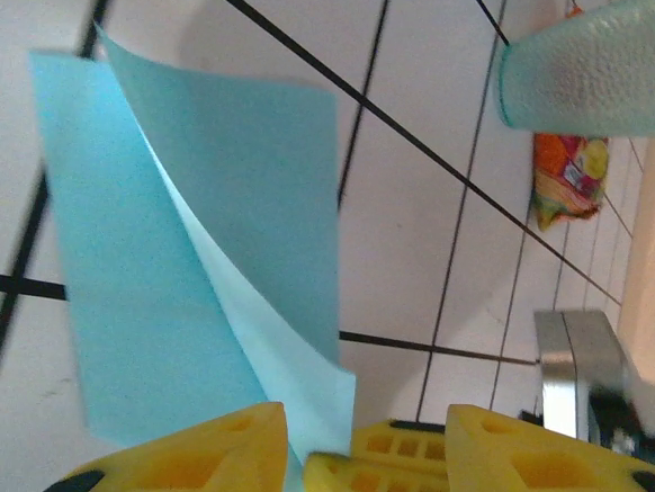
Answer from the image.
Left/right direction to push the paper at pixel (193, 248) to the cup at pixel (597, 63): right.
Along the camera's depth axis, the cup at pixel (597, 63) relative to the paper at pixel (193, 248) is farther.
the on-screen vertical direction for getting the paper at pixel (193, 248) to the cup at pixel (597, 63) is up
